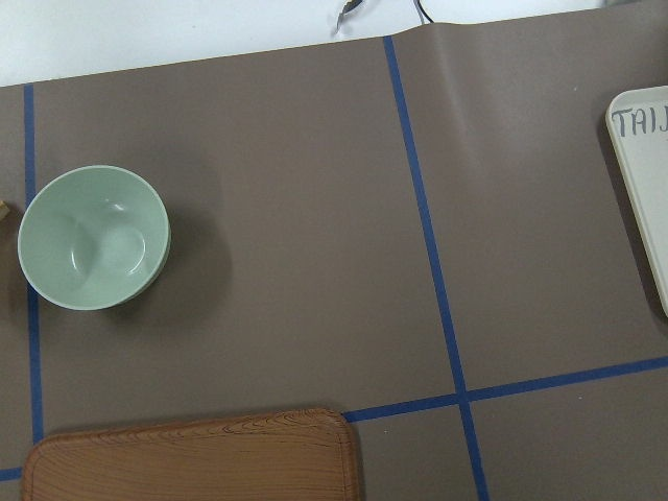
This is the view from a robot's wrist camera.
The range from the camera to pixel 24,406 is 45 cm.
The range from the camera to pixel 194,420 is 45 cm.
The range from the camera to pixel 550,17 is 56 cm.
The range from the camera to pixel 623,252 is 50 cm.
The range from the camera to pixel 266,340 is 47 cm.
The range from the camera to pixel 194,190 is 51 cm.
distance from pixel 24,406 to pixel 266,340 is roughly 23 cm
Pixel 99,399 is at a depth of 46 cm.
